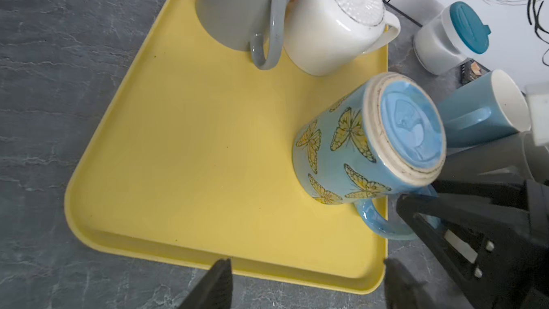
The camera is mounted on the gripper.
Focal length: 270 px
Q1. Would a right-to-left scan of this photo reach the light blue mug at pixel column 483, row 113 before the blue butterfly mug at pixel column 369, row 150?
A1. yes

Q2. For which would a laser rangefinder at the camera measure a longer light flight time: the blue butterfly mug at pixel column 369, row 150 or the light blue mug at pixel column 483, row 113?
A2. the light blue mug

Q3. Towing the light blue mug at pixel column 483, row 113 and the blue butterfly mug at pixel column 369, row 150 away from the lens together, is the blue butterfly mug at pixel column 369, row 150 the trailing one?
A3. yes

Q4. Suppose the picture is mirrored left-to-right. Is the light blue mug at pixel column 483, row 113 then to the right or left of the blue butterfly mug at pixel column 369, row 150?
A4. left

